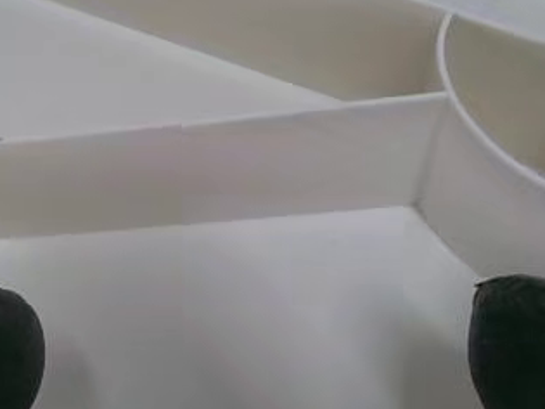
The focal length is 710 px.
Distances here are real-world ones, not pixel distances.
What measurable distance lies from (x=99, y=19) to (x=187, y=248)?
0.263 feet

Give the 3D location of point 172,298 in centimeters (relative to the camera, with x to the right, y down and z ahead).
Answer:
(-2.1, 2.0, 14.5)

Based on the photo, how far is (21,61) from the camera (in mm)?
181

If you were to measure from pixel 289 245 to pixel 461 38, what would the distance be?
57 millimetres

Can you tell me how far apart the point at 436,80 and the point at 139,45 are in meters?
0.074

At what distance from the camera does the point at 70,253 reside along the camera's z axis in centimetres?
13.9

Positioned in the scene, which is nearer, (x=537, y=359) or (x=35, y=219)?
(x=537, y=359)

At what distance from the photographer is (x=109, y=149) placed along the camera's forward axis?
5.02 inches

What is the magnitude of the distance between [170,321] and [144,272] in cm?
1.3

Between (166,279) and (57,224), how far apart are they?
25 mm

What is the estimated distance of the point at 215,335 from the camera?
5.66 inches

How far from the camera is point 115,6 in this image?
7.29 inches

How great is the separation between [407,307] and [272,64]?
0.212 feet

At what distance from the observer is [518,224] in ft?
0.414

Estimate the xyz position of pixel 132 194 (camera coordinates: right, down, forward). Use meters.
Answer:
(-0.027, -0.002, 0.138)

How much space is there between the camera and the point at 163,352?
0.139 meters

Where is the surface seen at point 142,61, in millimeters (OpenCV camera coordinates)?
(-32, -35, 177)

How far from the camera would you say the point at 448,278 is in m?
0.137

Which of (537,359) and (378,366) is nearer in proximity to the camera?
(537,359)

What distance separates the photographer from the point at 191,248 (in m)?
0.142
